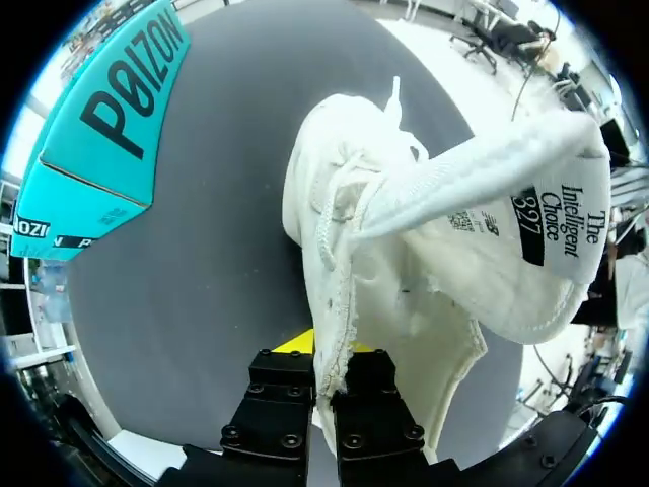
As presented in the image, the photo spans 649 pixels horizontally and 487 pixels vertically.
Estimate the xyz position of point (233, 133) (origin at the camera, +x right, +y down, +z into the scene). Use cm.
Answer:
(-9.7, -12.2, 18.6)

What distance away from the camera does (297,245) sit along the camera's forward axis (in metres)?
0.178

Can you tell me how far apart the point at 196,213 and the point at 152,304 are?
0.112 metres

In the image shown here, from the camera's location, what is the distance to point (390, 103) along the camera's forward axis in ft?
0.641

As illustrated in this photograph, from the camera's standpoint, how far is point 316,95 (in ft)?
0.635

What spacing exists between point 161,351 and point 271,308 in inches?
5.80

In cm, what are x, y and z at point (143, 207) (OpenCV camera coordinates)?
(-19.8, -4.6, 16.7)

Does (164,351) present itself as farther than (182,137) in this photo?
No

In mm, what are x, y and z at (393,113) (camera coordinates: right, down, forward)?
(75, -151, 194)

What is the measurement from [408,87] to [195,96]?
28.0cm

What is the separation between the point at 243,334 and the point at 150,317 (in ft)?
0.387

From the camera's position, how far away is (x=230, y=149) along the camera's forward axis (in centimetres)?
18.4

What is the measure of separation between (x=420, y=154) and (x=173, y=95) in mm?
343

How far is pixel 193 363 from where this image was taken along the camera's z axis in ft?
0.539

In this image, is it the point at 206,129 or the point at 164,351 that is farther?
the point at 206,129

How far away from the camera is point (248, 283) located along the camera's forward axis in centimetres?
17.4

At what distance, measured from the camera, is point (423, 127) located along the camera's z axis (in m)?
0.195

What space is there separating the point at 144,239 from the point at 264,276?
0.151 meters

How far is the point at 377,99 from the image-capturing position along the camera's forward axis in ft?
0.643

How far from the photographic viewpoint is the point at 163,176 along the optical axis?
180 millimetres
